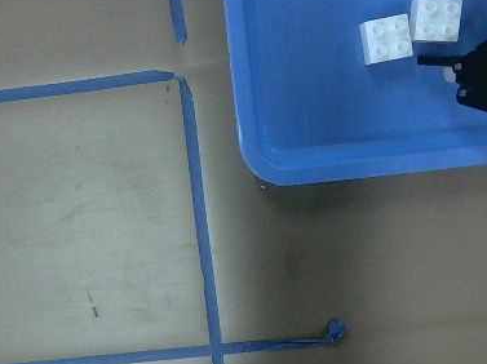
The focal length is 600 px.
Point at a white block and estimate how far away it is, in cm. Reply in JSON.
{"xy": [386, 38], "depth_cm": 45.7}
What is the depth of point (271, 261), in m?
0.509
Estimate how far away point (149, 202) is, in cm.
50.9
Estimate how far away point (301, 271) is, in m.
0.508
